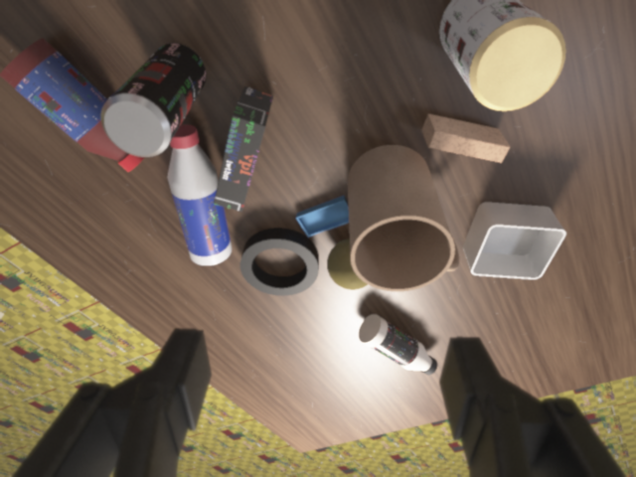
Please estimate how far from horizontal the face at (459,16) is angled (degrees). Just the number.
90
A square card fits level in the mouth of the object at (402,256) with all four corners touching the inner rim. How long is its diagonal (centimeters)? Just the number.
9.2
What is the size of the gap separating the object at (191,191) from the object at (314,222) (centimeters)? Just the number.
8.6
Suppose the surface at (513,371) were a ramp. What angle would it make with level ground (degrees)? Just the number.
0
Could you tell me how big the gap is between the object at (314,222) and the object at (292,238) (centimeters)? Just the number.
0.7
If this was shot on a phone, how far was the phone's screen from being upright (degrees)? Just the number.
50
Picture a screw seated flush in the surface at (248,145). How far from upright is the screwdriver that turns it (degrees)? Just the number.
0
